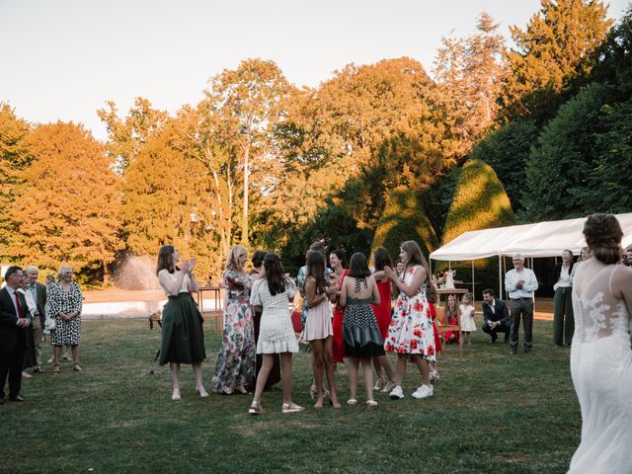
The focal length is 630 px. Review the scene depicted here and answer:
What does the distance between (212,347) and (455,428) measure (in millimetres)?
8825

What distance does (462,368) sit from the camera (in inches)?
431

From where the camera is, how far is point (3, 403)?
29.0 ft

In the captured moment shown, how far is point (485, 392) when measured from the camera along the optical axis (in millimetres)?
8734

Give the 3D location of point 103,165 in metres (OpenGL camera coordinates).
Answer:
(-16.34, 5.50, -48.69)

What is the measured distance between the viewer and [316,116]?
147 ft

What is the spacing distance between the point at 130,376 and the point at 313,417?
4.77m

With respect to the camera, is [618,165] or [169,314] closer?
[169,314]

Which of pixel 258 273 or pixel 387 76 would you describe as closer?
pixel 258 273

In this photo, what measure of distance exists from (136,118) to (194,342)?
165ft

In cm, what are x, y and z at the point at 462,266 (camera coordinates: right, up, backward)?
(670, -133, -2897)

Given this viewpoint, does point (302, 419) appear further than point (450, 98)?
No

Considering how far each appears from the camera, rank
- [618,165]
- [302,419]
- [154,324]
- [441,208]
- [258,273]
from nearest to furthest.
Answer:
[302,419] → [258,273] → [154,324] → [618,165] → [441,208]

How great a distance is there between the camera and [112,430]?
23.4 feet

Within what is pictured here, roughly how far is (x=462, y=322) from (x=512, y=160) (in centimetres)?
2447

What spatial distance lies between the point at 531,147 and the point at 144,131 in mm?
35554

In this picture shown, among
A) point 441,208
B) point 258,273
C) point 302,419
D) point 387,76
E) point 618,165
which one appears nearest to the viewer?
point 302,419

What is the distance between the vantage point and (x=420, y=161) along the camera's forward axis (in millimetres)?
39094

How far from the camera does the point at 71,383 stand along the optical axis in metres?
10.4

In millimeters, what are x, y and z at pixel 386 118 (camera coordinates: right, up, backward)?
(5150, 8680, -46250)

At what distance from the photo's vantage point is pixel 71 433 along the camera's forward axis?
7020 mm

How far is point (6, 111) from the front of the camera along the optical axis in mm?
45469

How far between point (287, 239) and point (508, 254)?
1025 inches
